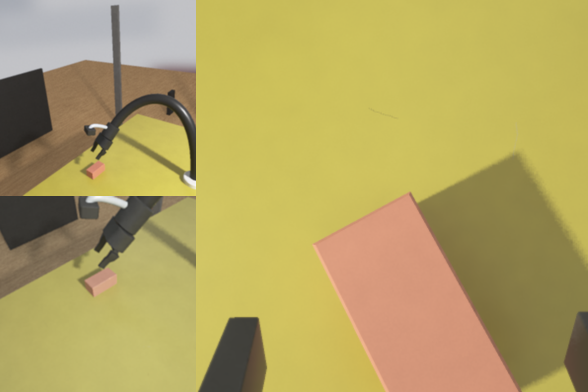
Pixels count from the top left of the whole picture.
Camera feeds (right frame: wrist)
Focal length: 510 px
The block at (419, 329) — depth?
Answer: Around 16.9 cm.
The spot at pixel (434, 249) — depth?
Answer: Around 17.3 cm.
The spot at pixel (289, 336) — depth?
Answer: Around 20.6 cm.
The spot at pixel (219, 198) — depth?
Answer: Around 21.7 cm.
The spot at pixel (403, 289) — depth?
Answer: Around 17.2 cm.
